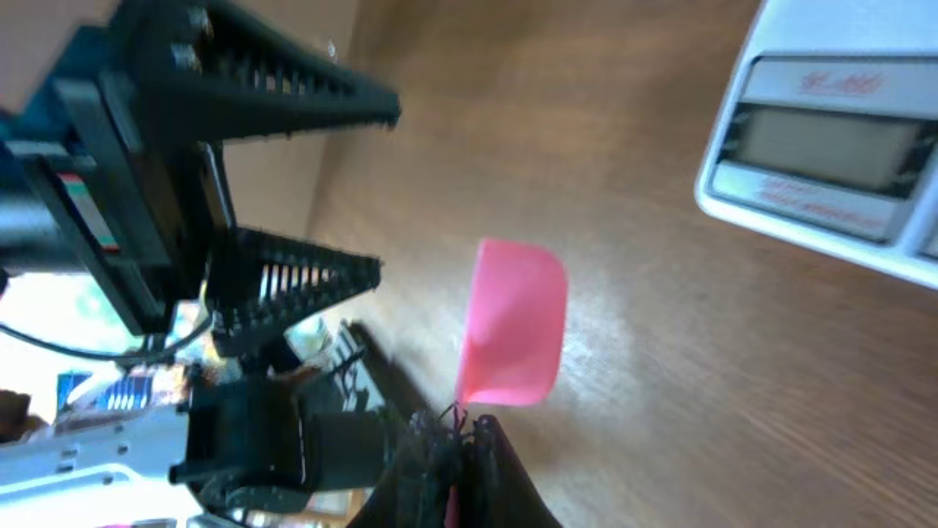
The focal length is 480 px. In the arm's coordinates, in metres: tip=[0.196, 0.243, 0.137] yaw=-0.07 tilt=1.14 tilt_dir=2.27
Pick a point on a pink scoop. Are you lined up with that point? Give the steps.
Pink scoop: at (513, 343)
Where the gripper would land, going straight down: (802, 424)
Error right in the image ≈ 0.005 m (measured parallel to the ground, though from here the point appears left of the landing spot)
Error up in the image ≈ 0.019 m
Image right, in the arm's axes = (cos(yaw), sin(yaw)) = (cos(-0.07), sin(-0.07)) = (0.998, -0.070)
Image up, in the arm's axes = (-sin(yaw), cos(yaw)) = (0.070, 0.998)
Move = error right × image right + error up × image up = 0.005 × (0.998, -0.070) + 0.019 × (0.070, 0.998) = (0.006, 0.019) m
Goal = tip + move = (0.196, 0.243) + (0.006, 0.019) = (0.202, 0.262) m
Length of the move = √(0.006² + 0.019²) = 0.01992 m
Lined up (within 0.02 m)? 0.01992 < 0.02, so yes
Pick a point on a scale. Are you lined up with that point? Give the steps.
Scale: at (818, 169)
Where the gripper would land, going straight down: (802, 424)
Error right in the image ≈ 0.027 m
Error up in the image ≈ 0.085 m
Image right, in the arm's axes = (cos(yaw), sin(yaw)) = (cos(-0.07), sin(-0.07)) = (0.998, -0.070)
Image up, in the arm's axes = (-sin(yaw), cos(yaw)) = (0.070, 0.998)
Move = error right × image right + error up × image up = 0.027 × (0.998, -0.070) + 0.085 × (0.070, 0.998) = (0.033, 0.083) m
Goal = tip + move = (0.196, 0.243) + (0.033, 0.083) = (0.229, 0.326) m
Length of the move = √(0.033² + 0.083²) = 0.089 m
Lined up (within 0.02 m)? 0.089 ≥ 0.02, so no
